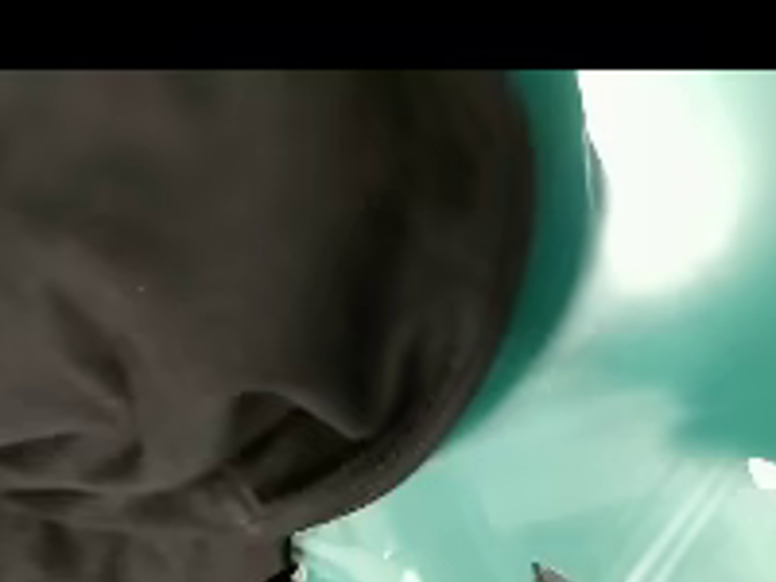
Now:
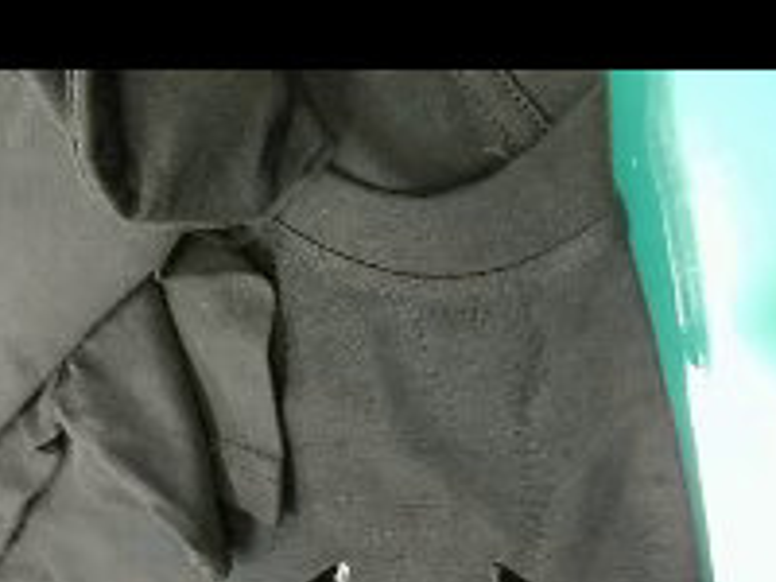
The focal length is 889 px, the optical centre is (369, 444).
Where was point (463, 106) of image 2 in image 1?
out of view
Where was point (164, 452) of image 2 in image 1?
out of view
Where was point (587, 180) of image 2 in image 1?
out of view
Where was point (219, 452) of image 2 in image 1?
out of view
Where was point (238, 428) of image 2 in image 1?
out of view
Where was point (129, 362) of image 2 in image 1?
out of view
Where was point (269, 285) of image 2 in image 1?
out of view
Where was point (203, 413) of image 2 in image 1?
out of view
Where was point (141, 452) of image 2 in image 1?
out of view
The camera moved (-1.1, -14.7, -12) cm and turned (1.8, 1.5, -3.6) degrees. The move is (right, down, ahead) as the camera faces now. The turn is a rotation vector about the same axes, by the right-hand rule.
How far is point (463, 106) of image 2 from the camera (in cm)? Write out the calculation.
Same point in image 1: out of view, so can't triangulate
Depth ≈ 21.3 cm
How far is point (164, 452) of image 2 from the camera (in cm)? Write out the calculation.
Same point in image 1: out of view, so can't triangulate
Depth ≈ 30.7 cm
